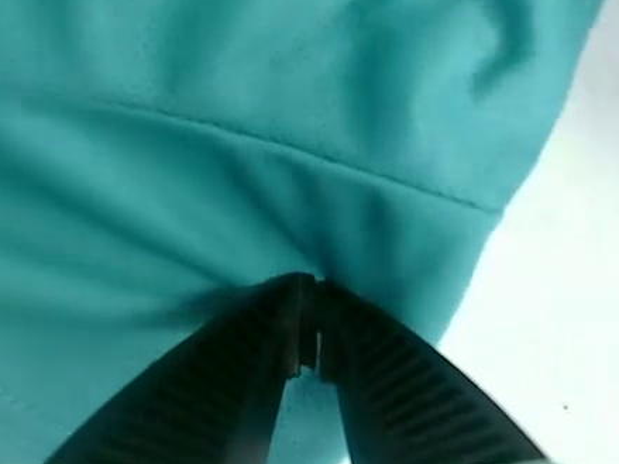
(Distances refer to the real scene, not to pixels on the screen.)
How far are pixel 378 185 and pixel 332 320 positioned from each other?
26mm

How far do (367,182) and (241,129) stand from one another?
0.023 m

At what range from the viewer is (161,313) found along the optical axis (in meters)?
0.123

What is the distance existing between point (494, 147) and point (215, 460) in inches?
2.64

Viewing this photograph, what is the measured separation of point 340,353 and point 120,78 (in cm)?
5.8

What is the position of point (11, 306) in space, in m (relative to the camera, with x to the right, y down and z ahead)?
(-0.054, 0.014, 0.121)

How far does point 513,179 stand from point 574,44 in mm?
25

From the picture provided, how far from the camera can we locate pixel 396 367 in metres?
0.102

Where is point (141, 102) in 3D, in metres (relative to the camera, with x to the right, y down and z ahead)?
(-0.027, -0.021, 0.105)

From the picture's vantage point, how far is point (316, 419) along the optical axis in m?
0.130

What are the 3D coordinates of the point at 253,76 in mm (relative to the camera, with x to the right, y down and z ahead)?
(-9, -25, 104)

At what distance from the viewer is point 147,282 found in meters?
0.121

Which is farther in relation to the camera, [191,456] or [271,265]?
[271,265]

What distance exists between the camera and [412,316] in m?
0.122

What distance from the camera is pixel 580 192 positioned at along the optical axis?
116mm

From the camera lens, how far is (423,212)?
0.111 meters

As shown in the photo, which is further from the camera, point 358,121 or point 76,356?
point 76,356

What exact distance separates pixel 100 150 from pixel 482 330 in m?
0.079

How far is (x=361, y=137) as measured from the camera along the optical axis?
0.106m

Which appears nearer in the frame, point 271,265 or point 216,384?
point 216,384

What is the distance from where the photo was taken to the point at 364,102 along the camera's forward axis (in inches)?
4.12
